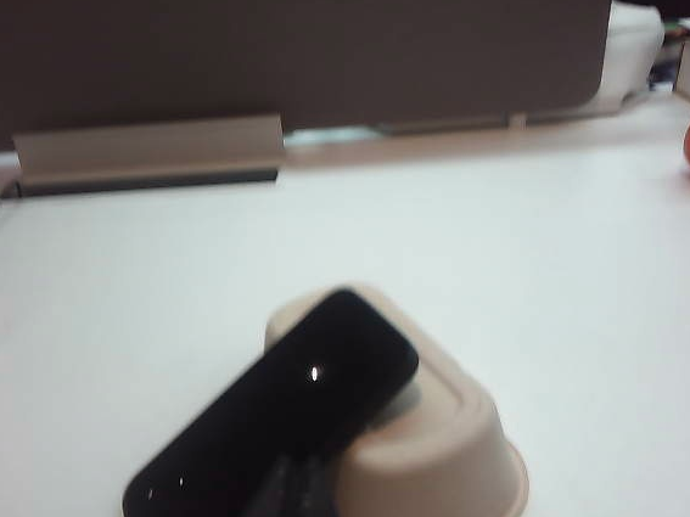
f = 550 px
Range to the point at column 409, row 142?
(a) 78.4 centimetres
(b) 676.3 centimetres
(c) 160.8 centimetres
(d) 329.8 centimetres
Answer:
(a) 78.4 centimetres
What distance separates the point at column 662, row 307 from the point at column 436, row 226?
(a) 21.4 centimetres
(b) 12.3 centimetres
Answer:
(a) 21.4 centimetres
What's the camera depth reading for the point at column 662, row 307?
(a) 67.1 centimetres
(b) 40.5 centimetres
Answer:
(b) 40.5 centimetres
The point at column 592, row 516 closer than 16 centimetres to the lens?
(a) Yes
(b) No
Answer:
(b) No
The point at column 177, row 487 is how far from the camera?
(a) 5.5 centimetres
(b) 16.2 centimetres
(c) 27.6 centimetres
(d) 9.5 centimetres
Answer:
(c) 27.6 centimetres
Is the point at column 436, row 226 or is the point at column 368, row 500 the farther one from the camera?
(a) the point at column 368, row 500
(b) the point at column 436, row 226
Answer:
(b) the point at column 436, row 226
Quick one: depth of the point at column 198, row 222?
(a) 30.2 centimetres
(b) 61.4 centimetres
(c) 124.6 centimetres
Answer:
(b) 61.4 centimetres
